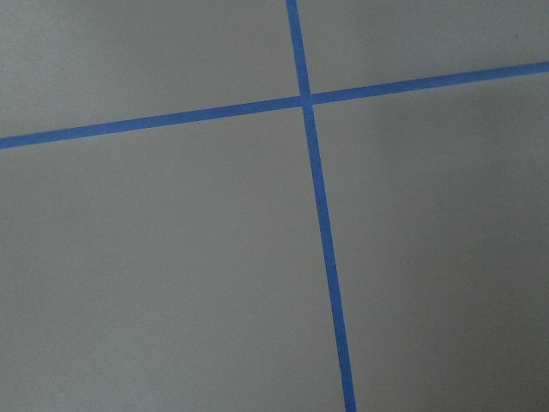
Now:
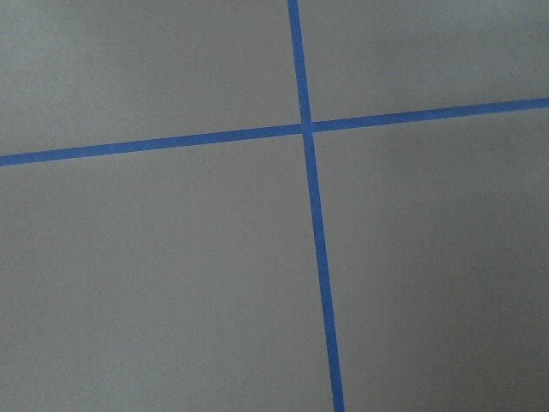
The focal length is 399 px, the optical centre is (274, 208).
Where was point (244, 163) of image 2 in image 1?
[242, 139]
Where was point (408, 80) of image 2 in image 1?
[409, 47]
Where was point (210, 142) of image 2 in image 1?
[206, 119]
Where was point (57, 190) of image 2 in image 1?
[48, 174]
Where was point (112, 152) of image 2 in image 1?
[104, 132]
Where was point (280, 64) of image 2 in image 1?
[276, 34]
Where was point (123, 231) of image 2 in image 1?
[120, 214]
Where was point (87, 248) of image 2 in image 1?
[83, 233]
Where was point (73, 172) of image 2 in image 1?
[64, 155]
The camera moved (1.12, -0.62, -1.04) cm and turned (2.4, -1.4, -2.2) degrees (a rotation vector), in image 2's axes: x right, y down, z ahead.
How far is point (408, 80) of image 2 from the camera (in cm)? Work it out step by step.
In image 1: (409, 47)
Lens distortion: small
Without the rotation = (409, 47) rotated by (-2.4, 1.4, 2.2) degrees = (423, 70)
Shift in x = 423 - 408 = 15 px
Pixels from centre = 423 - 274 = 149 px
Depth = (focal length * move right - pixels from centre * move ahead) / shift = (399 * 1.12 - 149 * (-1.04)) / 15 = (446.88 - (-154.96)) / 15 = 601.84 / 15 = 40.1 cm
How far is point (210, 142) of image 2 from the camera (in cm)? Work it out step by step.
In image 1: (206, 119)
Lens distortion: small
Without the rotation = (206, 119) rotated by (-2.4, 1.4, 2.2) degrees = (220, 134)
Shift in x = 220 - 210 = 10 px
Pixels from centre = 220 - 274 = -54 px
Depth = (focal length * move right - pixels from centre * move ahead) / shift = (399 * 1.12 - (-54) * (-1.04)) / 10 = (446.88 - 56.16) / 10 = 390.72 / 10 = 39.1 cm
